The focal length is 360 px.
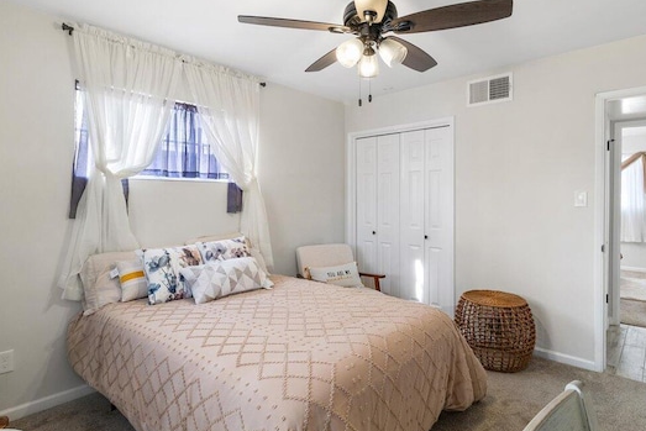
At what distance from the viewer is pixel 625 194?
20.3ft

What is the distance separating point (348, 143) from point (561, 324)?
9.00 feet

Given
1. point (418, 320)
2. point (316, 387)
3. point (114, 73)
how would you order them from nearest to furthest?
point (316, 387) < point (418, 320) < point (114, 73)

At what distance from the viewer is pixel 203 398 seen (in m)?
1.41

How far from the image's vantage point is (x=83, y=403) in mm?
2402

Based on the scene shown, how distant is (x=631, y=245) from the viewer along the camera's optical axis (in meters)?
6.20

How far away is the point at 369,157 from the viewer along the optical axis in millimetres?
4091

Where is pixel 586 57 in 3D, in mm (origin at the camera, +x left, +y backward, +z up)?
(-2009, -2661, 1207)

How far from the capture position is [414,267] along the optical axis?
12.3ft

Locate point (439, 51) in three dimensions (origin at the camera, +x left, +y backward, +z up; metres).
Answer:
(-0.90, -2.74, 1.27)

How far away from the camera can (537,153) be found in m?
2.92

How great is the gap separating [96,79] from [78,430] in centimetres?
214

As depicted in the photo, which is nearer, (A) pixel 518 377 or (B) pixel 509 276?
(A) pixel 518 377

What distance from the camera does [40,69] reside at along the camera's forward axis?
7.43 ft

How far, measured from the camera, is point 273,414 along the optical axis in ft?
3.96

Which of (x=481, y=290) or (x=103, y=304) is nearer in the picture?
(x=103, y=304)

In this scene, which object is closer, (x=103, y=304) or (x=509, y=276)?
(x=103, y=304)

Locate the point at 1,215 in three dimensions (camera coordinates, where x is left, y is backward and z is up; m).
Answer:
(1.87, -2.15, 0.00)

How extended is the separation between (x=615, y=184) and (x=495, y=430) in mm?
2917

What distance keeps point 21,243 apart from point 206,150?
1397 mm

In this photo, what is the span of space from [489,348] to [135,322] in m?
2.44

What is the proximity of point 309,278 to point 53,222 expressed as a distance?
6.55 feet

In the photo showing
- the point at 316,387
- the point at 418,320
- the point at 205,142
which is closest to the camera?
the point at 316,387
